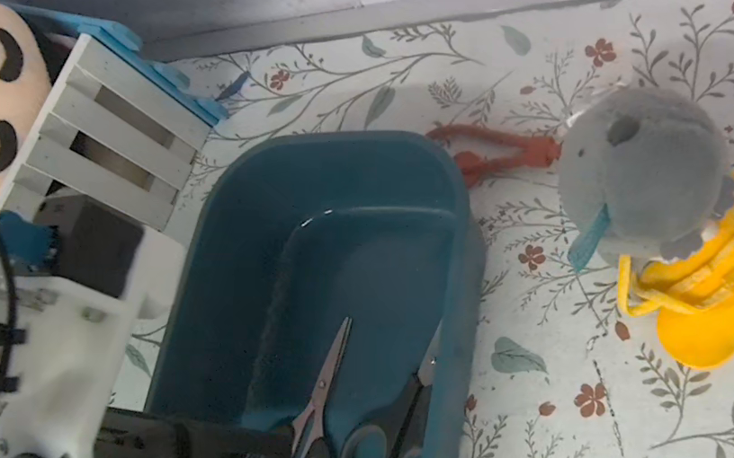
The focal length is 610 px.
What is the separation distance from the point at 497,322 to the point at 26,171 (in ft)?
0.96

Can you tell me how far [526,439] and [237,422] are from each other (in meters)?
0.17

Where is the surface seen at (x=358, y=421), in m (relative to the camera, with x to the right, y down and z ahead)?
(-0.003, 0.104, 0.348)

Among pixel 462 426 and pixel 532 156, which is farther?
pixel 532 156

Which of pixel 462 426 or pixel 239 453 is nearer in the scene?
pixel 239 453

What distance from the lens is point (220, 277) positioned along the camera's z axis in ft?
1.23

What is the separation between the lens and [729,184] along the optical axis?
24.6 centimetres

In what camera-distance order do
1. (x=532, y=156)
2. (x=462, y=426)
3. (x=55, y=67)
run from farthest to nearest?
(x=55, y=67)
(x=532, y=156)
(x=462, y=426)

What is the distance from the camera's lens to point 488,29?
1.321ft

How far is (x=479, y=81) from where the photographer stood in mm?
391

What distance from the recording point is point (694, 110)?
0.25m

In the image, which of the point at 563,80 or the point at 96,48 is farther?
the point at 96,48

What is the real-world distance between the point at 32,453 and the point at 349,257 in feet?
0.63

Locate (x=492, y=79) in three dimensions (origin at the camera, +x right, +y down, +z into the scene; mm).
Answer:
(83, -89, 387)

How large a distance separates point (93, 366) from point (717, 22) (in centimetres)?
35.1

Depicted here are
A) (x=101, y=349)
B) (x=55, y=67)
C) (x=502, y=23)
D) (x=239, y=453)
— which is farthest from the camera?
(x=55, y=67)

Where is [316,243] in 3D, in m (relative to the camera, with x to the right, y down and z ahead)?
(-0.029, 0.010, 0.408)

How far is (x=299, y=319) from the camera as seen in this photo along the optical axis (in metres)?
0.39

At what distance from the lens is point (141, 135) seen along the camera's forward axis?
1.500 ft

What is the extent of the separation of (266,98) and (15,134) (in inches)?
6.08

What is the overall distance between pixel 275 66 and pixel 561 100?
229mm

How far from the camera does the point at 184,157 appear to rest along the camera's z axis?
488mm

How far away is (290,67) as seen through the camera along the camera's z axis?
0.48m
